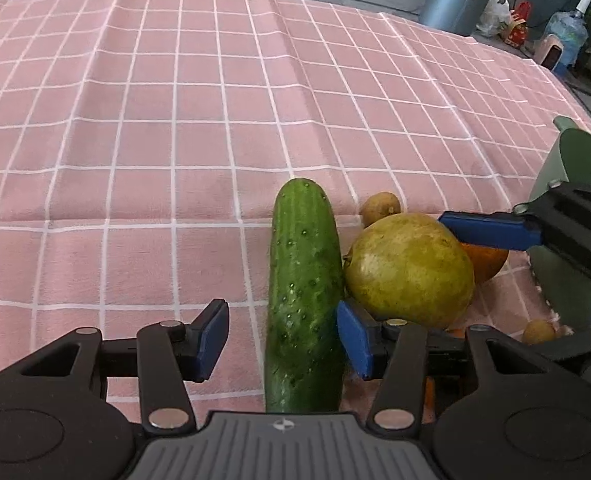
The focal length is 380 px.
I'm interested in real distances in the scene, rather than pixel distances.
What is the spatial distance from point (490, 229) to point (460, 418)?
0.14 m

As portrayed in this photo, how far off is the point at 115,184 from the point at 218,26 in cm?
22.2

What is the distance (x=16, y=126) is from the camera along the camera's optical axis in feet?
0.70

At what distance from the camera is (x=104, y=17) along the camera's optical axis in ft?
1.01

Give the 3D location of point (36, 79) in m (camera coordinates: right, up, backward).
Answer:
(-0.213, 0.129, -0.242)

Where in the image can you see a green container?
(585,181)

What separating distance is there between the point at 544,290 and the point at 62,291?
0.31m

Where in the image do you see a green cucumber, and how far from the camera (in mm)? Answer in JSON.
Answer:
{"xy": [307, 294], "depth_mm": 168}

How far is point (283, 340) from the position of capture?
0.16 m

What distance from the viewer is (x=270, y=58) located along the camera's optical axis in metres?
0.32

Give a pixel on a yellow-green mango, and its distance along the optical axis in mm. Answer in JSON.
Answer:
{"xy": [410, 271], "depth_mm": 164}

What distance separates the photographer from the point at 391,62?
37.8 centimetres

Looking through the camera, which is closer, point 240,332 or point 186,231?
point 240,332

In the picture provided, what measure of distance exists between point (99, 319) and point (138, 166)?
101 mm

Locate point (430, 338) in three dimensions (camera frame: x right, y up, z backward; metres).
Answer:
(0.038, -0.028, -0.101)

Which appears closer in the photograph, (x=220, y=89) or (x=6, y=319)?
(x=6, y=319)

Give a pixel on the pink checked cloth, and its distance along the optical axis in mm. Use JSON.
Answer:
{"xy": [127, 104], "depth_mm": 250}

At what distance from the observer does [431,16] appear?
1.35 m

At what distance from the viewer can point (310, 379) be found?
0.491 ft

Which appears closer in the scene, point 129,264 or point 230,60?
point 129,264

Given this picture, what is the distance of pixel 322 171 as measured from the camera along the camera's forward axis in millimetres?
256
